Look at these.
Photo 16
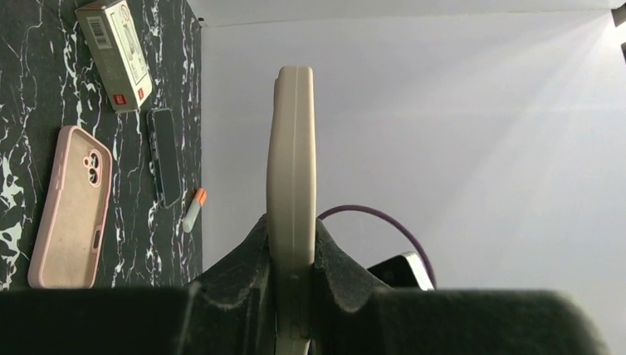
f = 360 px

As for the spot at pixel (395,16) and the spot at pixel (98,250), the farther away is the spot at pixel (395,16).
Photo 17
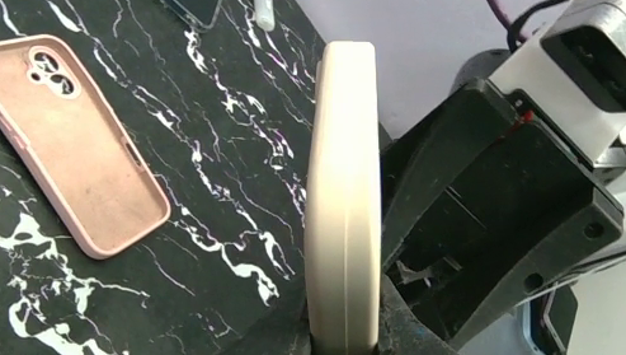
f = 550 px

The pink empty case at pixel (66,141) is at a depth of 38.0 centimetres.
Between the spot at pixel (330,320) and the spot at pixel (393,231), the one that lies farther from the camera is the spot at pixel (393,231).
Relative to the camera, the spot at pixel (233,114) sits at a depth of 53.4 centimetres.
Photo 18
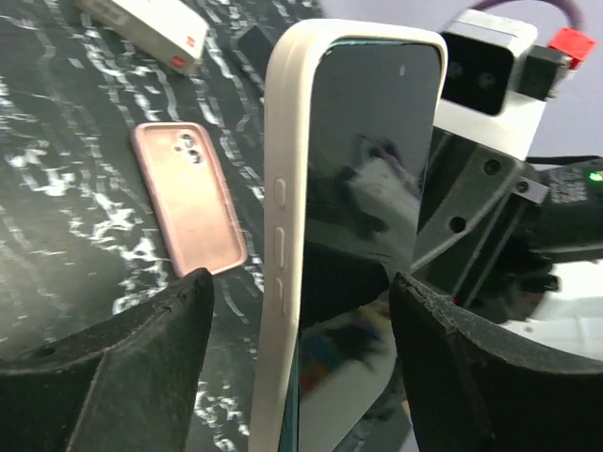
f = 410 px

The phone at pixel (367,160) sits 11.5 centimetres from the camera.
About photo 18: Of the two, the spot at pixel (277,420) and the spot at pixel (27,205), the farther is the spot at pixel (27,205).
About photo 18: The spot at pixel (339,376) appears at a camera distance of 14.3 centimetres.
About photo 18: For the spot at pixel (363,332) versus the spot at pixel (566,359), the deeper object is the spot at pixel (363,332).
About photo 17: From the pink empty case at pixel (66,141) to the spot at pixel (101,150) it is 2.5 centimetres.
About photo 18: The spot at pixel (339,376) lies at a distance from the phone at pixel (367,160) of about 7.7 centimetres.
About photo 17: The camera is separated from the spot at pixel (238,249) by 46.5 centimetres.
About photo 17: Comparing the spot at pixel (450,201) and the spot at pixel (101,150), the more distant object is the spot at pixel (101,150).
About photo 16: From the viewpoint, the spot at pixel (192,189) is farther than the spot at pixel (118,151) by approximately 27.5 centimetres.
